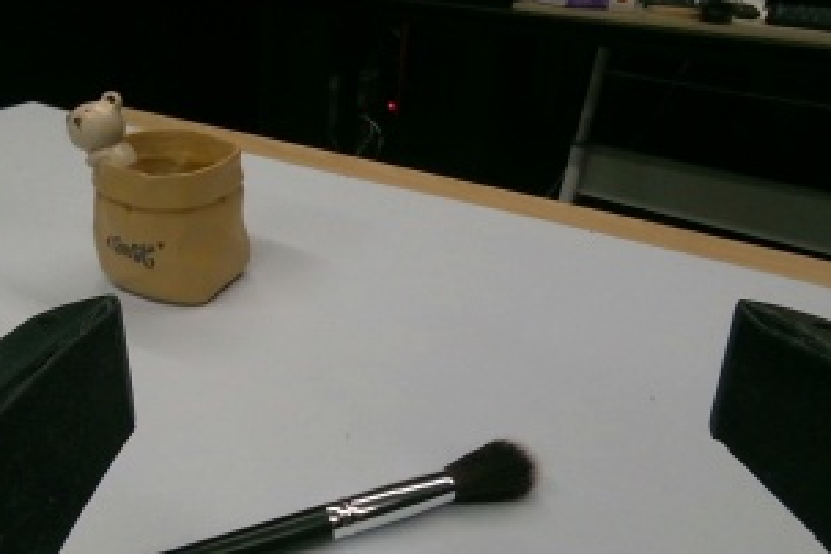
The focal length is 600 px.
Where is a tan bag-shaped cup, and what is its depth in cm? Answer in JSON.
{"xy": [168, 215], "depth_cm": 29.6}
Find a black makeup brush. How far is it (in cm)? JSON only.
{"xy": [316, 527], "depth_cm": 19.7}
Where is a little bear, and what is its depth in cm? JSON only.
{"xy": [102, 124], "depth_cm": 29.0}
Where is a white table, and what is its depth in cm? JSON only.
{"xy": [552, 363], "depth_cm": 29.6}
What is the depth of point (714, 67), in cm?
142.8
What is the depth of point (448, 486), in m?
0.21
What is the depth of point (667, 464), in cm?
24.1
